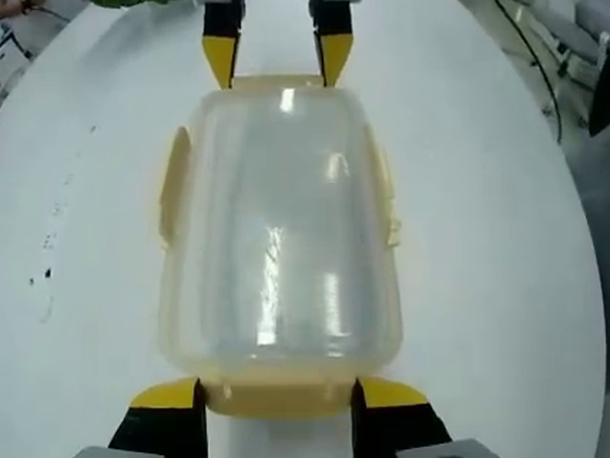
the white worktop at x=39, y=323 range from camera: 22 centimeters
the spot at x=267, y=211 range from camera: 19 centimeters
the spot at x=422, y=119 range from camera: 28 centimeters
